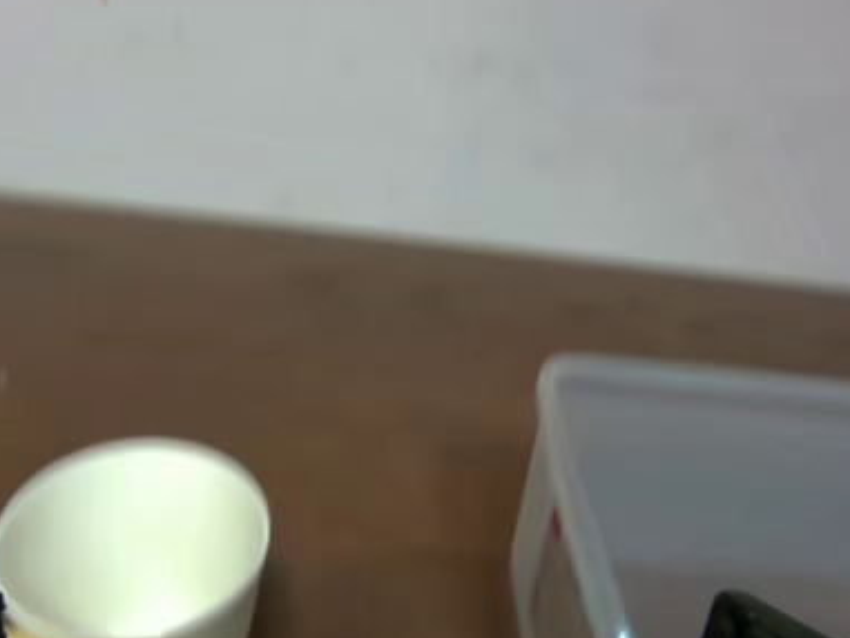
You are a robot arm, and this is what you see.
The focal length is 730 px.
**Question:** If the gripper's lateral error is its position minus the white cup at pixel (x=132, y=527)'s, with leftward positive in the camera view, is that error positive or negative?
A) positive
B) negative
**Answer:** B

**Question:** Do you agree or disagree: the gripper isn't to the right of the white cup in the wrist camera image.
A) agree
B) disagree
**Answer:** B

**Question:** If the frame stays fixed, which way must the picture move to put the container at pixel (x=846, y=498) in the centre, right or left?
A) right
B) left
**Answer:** B

